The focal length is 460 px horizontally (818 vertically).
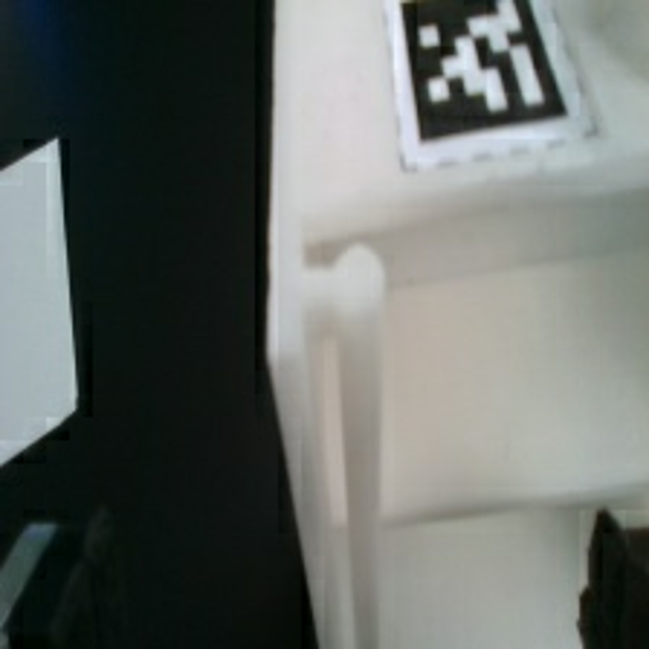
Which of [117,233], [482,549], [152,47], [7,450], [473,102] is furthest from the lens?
[152,47]

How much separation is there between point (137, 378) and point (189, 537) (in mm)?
58

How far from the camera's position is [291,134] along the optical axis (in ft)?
0.223

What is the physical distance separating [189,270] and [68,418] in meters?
0.069

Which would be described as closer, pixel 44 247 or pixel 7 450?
pixel 7 450

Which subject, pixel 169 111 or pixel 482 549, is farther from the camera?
pixel 169 111

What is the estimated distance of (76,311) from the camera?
0.238 metres

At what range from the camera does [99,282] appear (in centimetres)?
24.5

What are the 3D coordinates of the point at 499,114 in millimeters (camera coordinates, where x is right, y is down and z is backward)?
(24, -16, -65)

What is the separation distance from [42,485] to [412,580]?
162 millimetres

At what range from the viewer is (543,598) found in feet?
0.551

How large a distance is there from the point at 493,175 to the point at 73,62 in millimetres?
344

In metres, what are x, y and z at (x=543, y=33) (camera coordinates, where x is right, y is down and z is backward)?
(0.033, -0.025, -0.071)

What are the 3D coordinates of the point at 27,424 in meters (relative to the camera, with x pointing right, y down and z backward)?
(-0.142, 0.028, -0.216)

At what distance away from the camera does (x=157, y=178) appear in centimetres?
27.1

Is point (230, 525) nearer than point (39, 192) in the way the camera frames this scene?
Yes

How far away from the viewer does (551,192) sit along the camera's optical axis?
61 mm

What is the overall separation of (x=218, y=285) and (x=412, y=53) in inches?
7.08

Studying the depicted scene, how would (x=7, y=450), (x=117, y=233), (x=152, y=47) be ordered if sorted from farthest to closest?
1. (x=152, y=47)
2. (x=117, y=233)
3. (x=7, y=450)

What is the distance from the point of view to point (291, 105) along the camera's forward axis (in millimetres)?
70

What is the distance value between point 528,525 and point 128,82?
0.930ft

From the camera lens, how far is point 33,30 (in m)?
0.345

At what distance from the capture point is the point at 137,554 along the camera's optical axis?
0.188 metres
